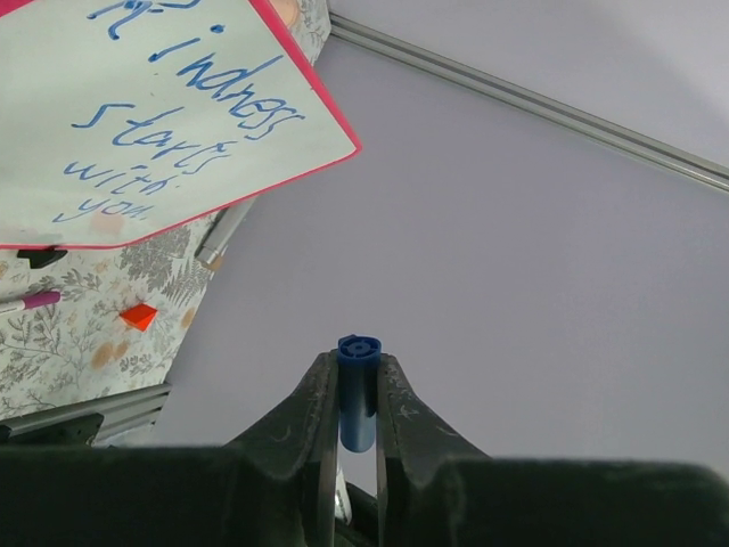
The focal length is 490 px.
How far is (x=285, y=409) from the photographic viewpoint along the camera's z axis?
0.286ft

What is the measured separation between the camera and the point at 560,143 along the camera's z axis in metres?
0.880

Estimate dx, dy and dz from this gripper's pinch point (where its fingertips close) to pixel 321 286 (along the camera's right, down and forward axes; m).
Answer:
(-0.073, 0.004, 0.735)

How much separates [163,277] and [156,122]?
1.556 feet

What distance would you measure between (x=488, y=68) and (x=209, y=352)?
71.1cm

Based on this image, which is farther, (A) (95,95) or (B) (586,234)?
(B) (586,234)

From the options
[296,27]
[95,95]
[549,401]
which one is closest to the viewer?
[95,95]

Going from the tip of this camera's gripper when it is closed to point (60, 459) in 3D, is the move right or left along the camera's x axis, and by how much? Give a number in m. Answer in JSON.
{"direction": "left", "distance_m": 0.017}

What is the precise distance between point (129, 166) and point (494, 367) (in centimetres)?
69.8

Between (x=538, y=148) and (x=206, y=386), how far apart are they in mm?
736

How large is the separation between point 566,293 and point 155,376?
0.712 meters

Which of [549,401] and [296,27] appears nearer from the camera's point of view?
[296,27]

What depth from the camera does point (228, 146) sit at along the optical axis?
333 mm

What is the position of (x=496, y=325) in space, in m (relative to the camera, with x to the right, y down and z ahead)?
(0.229, 0.091, 0.856)

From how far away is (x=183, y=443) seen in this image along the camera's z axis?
0.034 meters

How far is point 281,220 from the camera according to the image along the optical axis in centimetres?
89.9

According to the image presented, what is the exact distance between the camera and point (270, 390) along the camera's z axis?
87.2cm

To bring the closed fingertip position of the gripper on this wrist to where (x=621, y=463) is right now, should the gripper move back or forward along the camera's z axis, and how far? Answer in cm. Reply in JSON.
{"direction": "back", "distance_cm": 11.5}

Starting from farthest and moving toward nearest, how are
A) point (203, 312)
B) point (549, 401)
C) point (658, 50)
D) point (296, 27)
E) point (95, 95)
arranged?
point (203, 312)
point (549, 401)
point (296, 27)
point (658, 50)
point (95, 95)

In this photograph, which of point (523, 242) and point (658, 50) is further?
point (523, 242)

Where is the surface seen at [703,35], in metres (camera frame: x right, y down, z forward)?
(0.428, -0.300, 0.619)

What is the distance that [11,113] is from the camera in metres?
0.201

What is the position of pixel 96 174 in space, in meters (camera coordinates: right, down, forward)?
(-0.165, -0.061, 0.299)

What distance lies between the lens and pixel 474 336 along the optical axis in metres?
0.857

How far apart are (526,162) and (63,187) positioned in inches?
30.21

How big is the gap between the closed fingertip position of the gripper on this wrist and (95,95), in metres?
0.162

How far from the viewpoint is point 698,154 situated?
0.833 m
